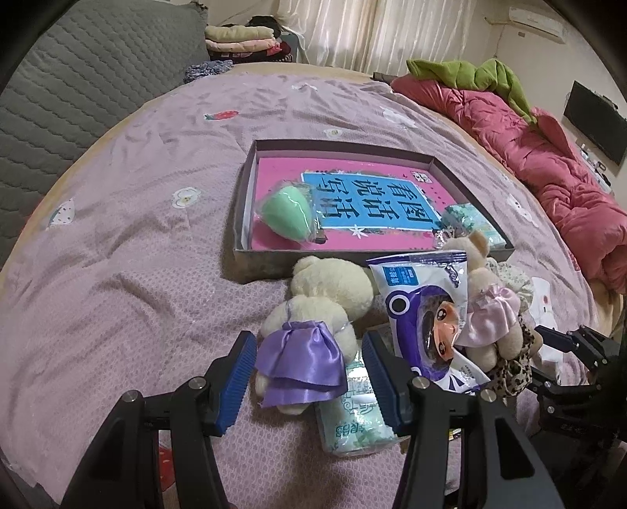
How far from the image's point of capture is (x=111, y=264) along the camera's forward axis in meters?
0.18

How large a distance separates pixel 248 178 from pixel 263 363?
0.20 m

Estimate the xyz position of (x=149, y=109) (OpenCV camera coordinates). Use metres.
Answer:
(-0.451, -0.457, 0.436)

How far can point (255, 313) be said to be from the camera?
0.16 meters

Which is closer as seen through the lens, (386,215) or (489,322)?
(489,322)

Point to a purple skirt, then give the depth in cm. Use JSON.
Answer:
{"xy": [303, 359], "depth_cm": 11.5}

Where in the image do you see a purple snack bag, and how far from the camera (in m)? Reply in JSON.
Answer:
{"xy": [423, 309], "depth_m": 0.135}

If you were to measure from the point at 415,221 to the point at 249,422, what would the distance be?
0.851ft

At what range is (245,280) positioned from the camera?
0.18 m

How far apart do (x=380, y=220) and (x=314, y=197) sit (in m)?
0.08

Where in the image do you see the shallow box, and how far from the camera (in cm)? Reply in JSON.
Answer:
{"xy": [251, 270], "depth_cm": 17.9}

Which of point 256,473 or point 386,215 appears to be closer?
point 256,473

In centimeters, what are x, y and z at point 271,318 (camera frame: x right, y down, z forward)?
(-2.5, 2.8, 14.9)

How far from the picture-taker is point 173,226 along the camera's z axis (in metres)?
0.22

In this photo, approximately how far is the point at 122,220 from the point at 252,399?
0.23 metres

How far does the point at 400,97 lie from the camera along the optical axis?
0.61 metres

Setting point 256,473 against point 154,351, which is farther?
point 154,351

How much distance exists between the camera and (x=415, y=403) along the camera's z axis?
6.7 cm

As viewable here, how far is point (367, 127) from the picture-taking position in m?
0.40

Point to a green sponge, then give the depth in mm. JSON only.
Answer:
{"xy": [288, 213], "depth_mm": 191}

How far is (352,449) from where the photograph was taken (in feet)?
0.36

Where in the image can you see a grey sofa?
(78,86)

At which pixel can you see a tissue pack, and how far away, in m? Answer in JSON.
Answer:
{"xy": [353, 423], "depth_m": 0.120}
